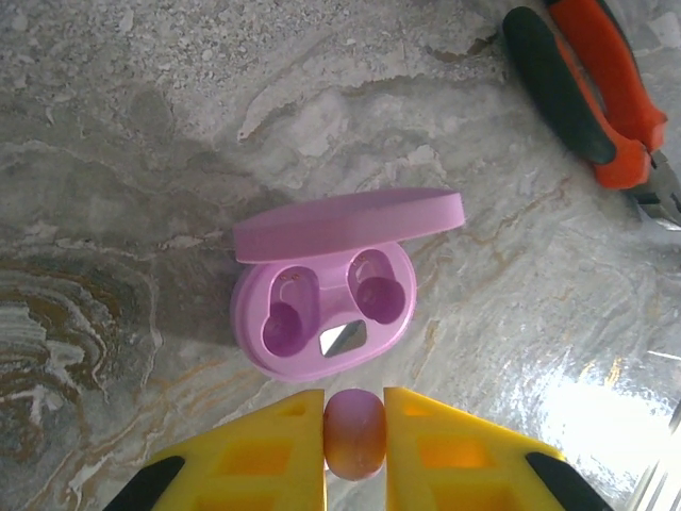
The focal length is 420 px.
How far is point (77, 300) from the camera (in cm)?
10.6
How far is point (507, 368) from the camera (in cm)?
18.8
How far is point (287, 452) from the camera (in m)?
0.066
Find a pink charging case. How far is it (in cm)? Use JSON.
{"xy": [325, 309], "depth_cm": 12.0}
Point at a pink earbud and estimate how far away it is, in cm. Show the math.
Pixel: (353, 427)
Endpoints: (354, 389), (354, 480)
Size in the image = 480 - 389 = 91 px
True size: about 1.8 cm
Distance = focal length * true size / size in the image = 420 * 1.8 / 91 = 8.3 cm
